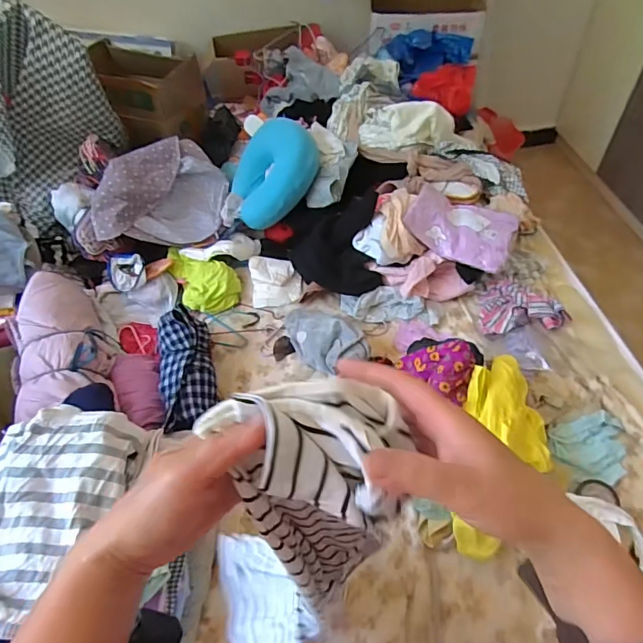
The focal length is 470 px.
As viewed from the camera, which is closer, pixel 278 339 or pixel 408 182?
pixel 278 339

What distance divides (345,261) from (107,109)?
75.6cm

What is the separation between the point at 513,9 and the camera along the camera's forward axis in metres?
2.021

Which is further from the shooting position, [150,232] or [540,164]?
[540,164]

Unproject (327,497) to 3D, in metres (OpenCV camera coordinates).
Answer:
(0.004, 0.114, 0.304)

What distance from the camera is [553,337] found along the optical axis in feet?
3.340

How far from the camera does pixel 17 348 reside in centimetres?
94.5

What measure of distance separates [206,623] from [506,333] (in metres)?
0.786

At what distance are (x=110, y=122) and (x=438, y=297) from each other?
974mm

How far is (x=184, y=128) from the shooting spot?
140.8cm

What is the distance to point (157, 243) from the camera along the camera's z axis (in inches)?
45.94

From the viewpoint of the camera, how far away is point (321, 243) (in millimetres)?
1088

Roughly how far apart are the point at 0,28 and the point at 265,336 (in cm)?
89.1

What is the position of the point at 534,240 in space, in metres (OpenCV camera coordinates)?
(0.546, -0.209, 1.205)

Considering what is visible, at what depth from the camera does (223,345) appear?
107.6 cm

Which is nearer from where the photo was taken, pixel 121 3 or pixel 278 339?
pixel 278 339

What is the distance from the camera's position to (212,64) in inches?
59.88

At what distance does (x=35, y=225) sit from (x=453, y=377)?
1146mm

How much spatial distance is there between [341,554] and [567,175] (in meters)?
2.232

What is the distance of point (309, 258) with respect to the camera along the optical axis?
43.67 inches

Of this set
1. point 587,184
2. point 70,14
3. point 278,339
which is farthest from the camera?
point 587,184

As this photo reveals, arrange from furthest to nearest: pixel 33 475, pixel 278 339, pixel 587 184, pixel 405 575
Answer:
pixel 587 184 → pixel 278 339 → pixel 405 575 → pixel 33 475

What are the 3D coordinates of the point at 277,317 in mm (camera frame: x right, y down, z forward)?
(-107, -11, 1126)
